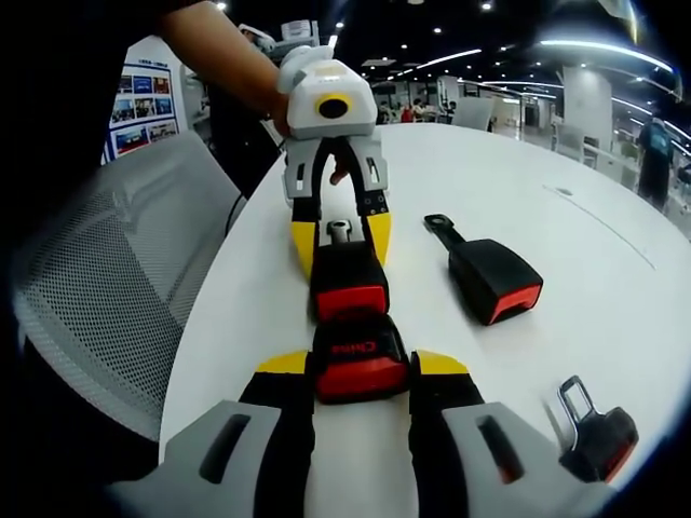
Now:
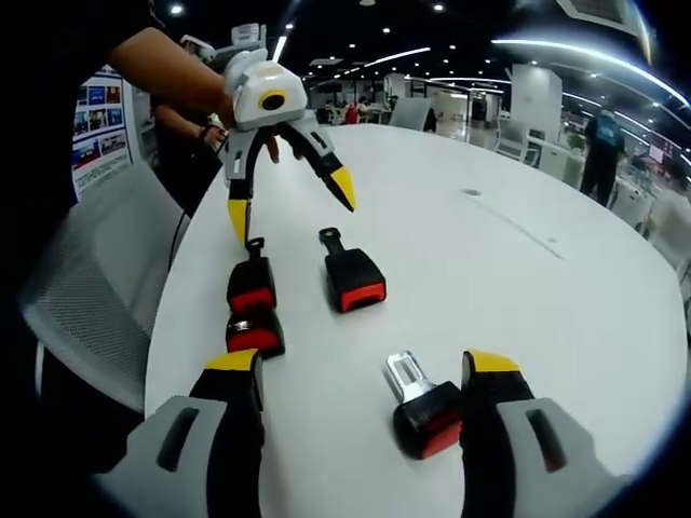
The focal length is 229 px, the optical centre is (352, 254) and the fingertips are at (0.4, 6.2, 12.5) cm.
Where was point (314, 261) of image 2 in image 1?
[427, 253]
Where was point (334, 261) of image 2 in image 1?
[467, 255]
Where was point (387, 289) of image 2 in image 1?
[539, 295]
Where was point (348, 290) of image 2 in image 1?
[504, 295]
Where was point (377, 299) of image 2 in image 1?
[524, 307]
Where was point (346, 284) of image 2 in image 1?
[501, 287]
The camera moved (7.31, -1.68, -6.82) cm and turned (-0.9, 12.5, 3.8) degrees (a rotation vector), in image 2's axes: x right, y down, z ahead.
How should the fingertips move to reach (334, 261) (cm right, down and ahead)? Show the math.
Same point in image 1: (467, 255)
Lens distortion: too large to triangulate
Estimated depth: about 24.3 cm
Right of the camera = (x - centre x) * depth / focal length = (334 - 352) * 24.3 / 229 = -1.9 cm
Down from the camera = (y - centre y) * depth / focal length = (261 - 254) * 24.3 / 229 = 0.7 cm
Offset = (right, down, depth) - fingertips = (-1.9, 0.7, 24.3) - (0.4, 6.2, 12.5) = (-2.3, -5.5, 11.8) cm
Between the fingers? no
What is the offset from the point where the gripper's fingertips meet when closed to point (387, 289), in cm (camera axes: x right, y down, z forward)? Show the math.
Same point in image 1: (539, 295)
Lens distortion: too large to triangulate
Estimated depth: about 24.4 cm
Right of the camera = (x - centre x) * depth / focal length = (387 - 352) * 24.4 / 229 = 3.7 cm
Down from the camera = (y - centre y) * depth / focal length = (289 - 254) * 24.4 / 229 = 3.7 cm
Offset = (right, down, depth) - fingertips = (3.7, 3.7, 24.4) - (0.4, 6.2, 12.5) = (3.3, -2.5, 11.9) cm
Between the fingers? no
